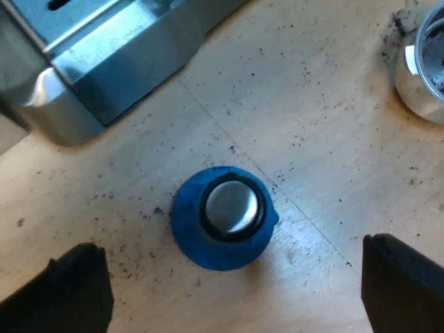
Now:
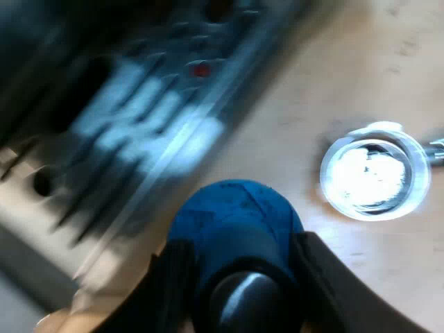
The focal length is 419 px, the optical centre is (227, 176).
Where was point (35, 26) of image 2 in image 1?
out of view
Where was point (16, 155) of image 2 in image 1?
out of view
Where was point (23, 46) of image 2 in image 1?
out of view
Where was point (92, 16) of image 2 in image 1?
out of view
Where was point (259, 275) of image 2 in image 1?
out of view
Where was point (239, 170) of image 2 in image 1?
[287, 22]
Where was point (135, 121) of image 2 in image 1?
out of view
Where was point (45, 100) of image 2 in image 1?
out of view
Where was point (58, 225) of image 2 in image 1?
out of view
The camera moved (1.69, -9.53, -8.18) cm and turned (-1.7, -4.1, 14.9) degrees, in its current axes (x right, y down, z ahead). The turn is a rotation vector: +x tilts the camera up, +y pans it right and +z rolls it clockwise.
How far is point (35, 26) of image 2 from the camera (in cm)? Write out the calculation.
In image 1: out of view, so can't triangulate
Depth ≈ 26.1 cm
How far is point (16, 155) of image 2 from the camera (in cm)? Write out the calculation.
In image 1: out of view, so can't triangulate
Depth ≈ 26.2 cm
